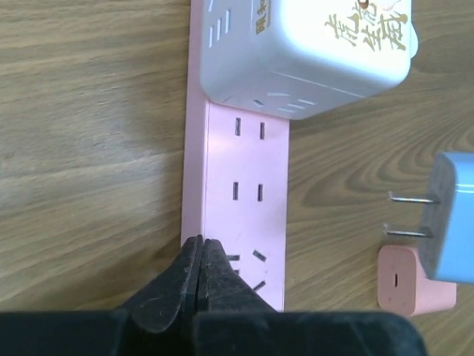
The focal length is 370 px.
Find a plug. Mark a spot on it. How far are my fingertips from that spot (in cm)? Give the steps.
Where the fingertips would meet: pixel (204, 245), depth ≈ 14.9 cm
Plug: pixel (465, 233), depth ≈ 11.2 cm
Ahead = object depth − fingertip depth = 11.2 − 14.9 = -3.7 cm
Right of the fingertips ≈ 8.2 cm
Down from the fingertips ≈ -0.8 cm
Distance = √(ahead² + right² + down²) = √((-3.7)² + 8.2² + (-0.8)²) = 9.0 cm
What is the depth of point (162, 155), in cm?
17.1
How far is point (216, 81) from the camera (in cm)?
13.8
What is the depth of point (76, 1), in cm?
15.4
